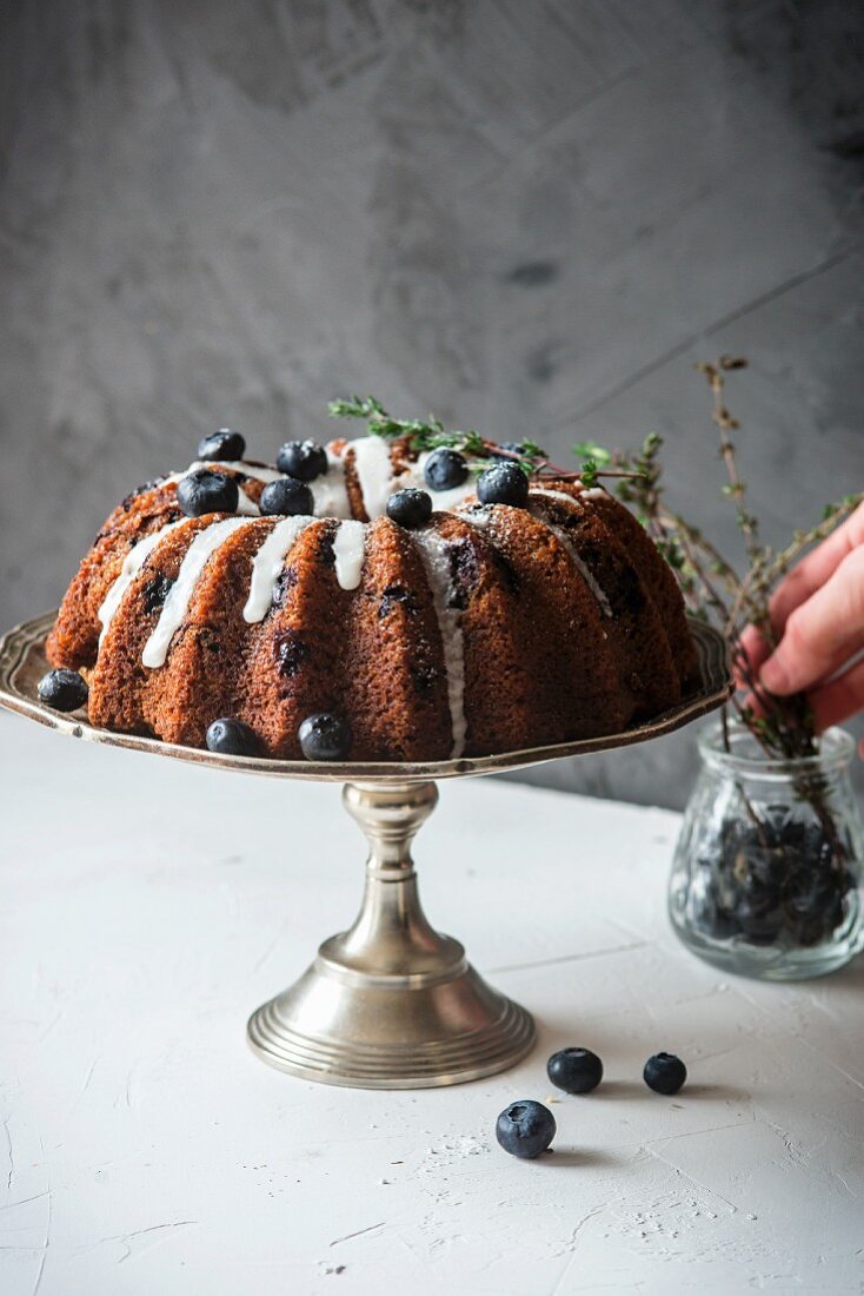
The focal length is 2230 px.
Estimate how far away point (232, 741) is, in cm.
70.2
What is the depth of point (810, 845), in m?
0.83
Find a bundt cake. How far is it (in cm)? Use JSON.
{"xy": [371, 604], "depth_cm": 72.0}
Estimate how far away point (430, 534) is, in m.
0.74
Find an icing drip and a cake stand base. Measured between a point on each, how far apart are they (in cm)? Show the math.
Icing drip: at (447, 629), depth ≈ 72.8 cm
Cake stand base: at (391, 980), depth ≈ 77.6 cm
Difference in the image plane ≈ 12.3 cm
Depth difference = 77.6 - 72.8 = 4.8 cm
Total distance = sqrt(difference in the image plane^2 + depth difference^2) = sqrt(12.3^2 + 4.8^2) = 13.2 cm
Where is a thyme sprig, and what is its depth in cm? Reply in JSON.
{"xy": [471, 442], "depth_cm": 77.3}
